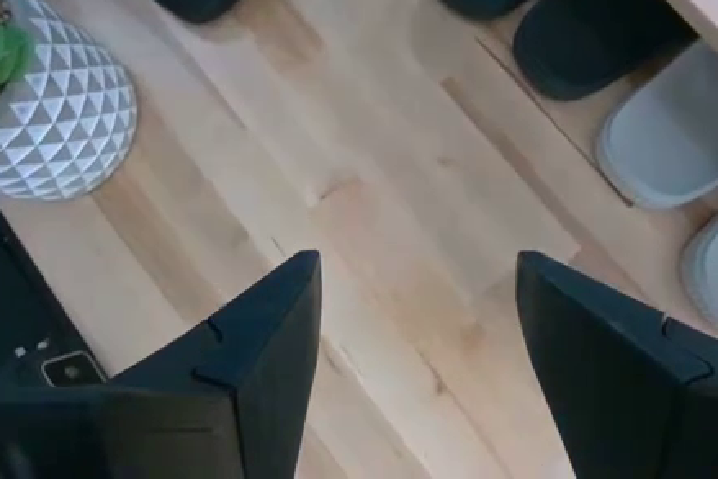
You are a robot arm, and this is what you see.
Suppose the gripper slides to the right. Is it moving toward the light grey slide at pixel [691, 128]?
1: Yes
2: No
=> 1
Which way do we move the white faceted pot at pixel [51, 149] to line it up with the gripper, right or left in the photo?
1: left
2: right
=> 2
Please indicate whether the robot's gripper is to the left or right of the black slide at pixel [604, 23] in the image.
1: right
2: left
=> 2
